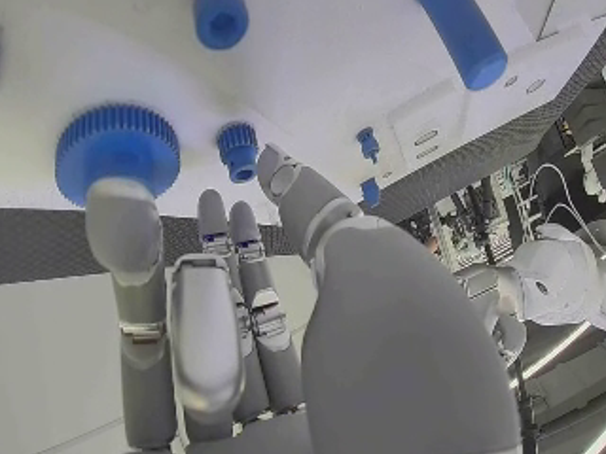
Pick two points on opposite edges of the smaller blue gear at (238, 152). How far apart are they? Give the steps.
True size ≈ 2.0 cm
Endpoints: (220, 158), (257, 147)
Size in the image = √((257 − 220)² + (158 − 147)²) = 39 px
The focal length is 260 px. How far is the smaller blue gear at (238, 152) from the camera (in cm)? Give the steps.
Distance = focal length × true size / size in the image = 260 × 2.0 / 39 = 13.3 cm
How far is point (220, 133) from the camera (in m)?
0.12
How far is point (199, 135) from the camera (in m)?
0.12
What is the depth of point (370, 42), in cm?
9.8
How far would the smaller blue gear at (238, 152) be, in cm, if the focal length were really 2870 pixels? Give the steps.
Distance = focal length × true size / size in the image = 2870 × 2.0 / 39 = 147.2 cm
